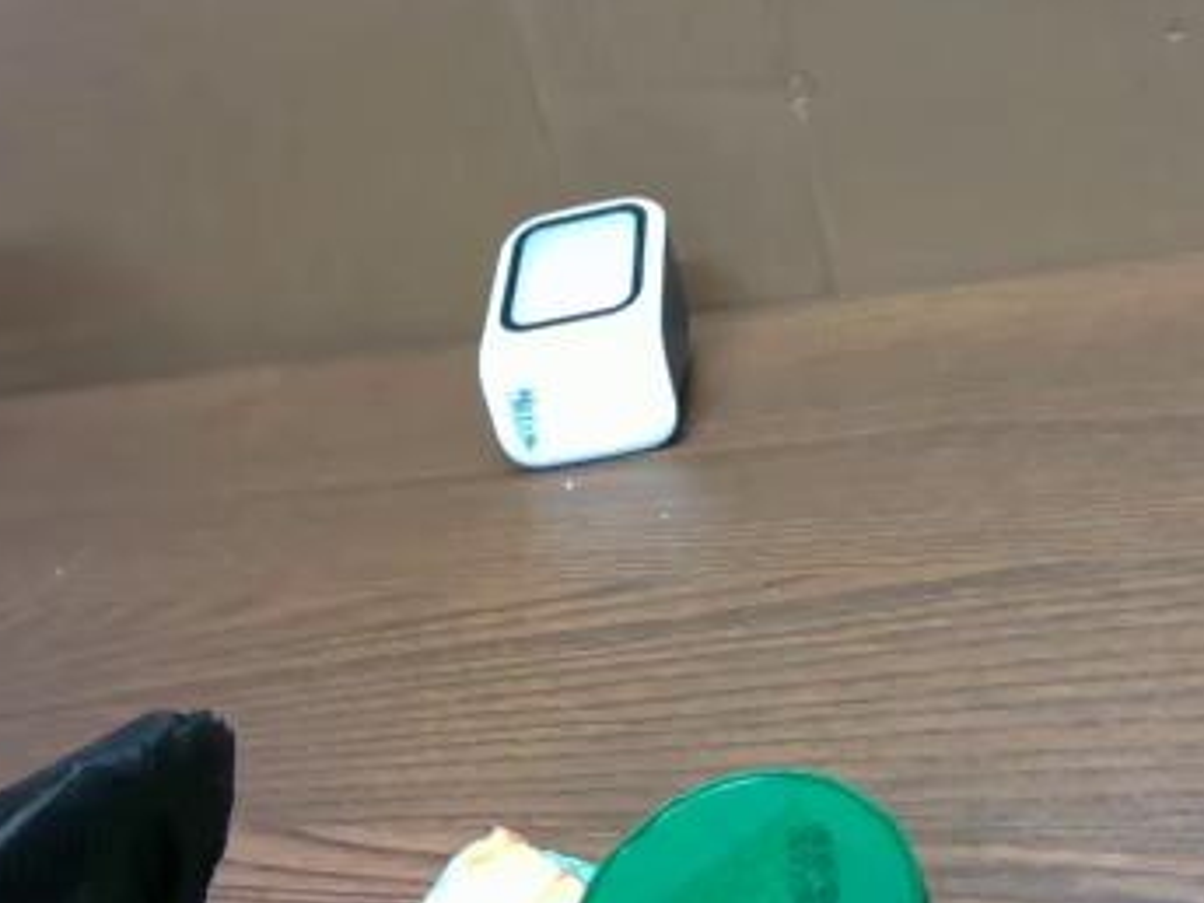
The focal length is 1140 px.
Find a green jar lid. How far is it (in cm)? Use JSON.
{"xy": [757, 894], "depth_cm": 20.4}
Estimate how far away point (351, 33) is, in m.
0.65
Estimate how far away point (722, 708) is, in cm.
37.0
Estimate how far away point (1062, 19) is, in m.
0.55
